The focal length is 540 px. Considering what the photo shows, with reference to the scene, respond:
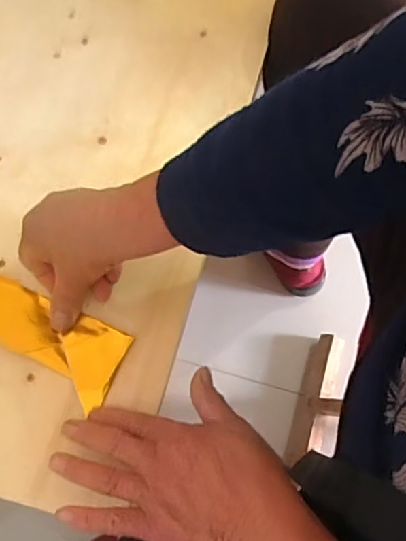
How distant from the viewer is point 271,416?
2.602ft

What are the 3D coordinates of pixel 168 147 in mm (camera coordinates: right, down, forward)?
(-29, -103, 483)

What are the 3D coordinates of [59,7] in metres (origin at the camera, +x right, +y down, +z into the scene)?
(-0.136, -0.245, 0.539)

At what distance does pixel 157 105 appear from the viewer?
0.499m

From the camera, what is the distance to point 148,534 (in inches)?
12.69

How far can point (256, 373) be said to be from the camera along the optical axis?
821 millimetres

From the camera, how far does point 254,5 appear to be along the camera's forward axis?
0.538 m

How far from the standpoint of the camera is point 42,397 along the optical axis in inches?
15.73

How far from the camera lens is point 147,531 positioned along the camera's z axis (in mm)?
323

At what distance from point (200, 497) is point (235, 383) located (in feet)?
1.642

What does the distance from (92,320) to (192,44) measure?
0.915 ft

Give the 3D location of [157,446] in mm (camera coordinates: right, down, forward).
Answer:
(-30, 117, 345)

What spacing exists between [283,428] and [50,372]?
1.564 feet

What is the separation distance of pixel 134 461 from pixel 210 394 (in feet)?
0.223

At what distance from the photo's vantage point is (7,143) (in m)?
0.484

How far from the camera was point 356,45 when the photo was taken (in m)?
0.254

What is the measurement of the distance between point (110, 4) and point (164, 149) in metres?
0.163
